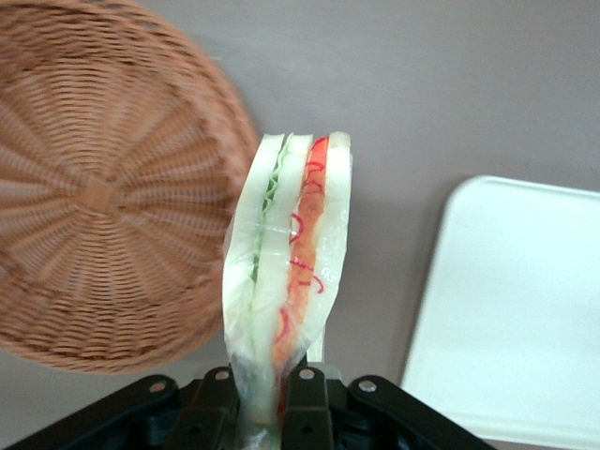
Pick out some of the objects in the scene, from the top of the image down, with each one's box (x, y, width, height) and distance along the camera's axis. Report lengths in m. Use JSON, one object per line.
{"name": "brown wicker basket", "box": [0, 0, 257, 372], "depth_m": 0.297}
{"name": "white plastic tray", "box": [402, 177, 198, 272], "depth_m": 0.360}

